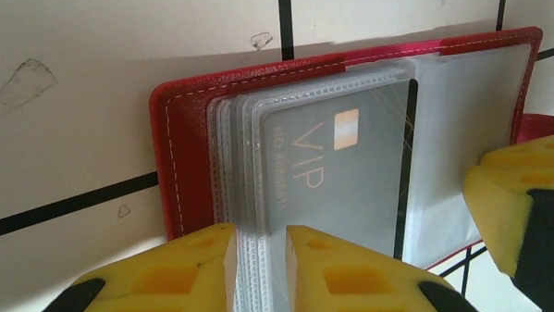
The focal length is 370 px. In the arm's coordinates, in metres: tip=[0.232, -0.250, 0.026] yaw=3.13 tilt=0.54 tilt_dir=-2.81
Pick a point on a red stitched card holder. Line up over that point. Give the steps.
Red stitched card holder: pixel (473, 78)
Where the gripper would land: (258, 238)
Offset right in the image ≈ 0.094 m
Offset up in the image ≈ 0.032 m
Image right, in the arm's axes = (cos(yaw), sin(yaw)) = (cos(3.13), sin(3.13)) = (-1.000, 0.012)
Image up, in the arm's axes = (-sin(yaw), cos(yaw)) = (-0.012, -1.000)
Move = offset right × image right + offset up × image up = 0.094 × (-1.000, 0.012) + 0.032 × (-0.012, -1.000) = (-0.094, -0.031) m
Goal = tip + move = (0.232, -0.250) + (-0.094, -0.031) = (0.138, -0.281) m
Distance to move = √((-0.094)² + (-0.031)²) = 0.099 m
Lined up already (within 0.02 m)? 0.099 ≥ 0.02, so no
